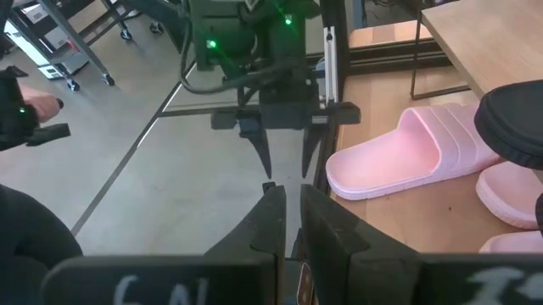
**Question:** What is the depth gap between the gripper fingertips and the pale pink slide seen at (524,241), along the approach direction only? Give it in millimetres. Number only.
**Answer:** 125

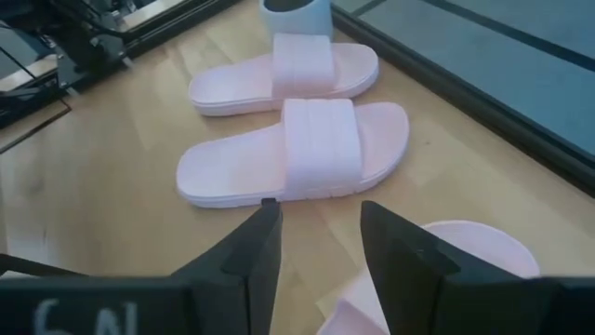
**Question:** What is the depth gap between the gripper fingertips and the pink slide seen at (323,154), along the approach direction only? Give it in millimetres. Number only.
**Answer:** 167

